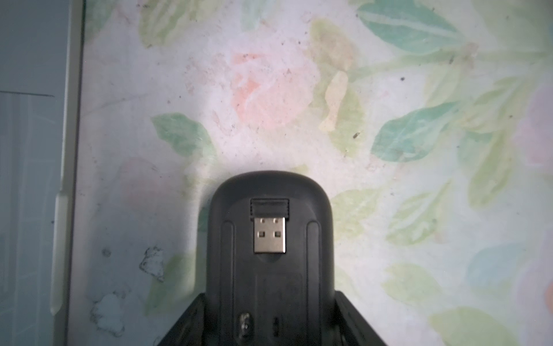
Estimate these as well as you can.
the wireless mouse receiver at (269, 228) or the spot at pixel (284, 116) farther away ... spot at pixel (284, 116)
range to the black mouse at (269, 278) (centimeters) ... 7.4
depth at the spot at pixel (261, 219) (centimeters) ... 7.7
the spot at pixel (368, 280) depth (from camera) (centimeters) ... 10.1
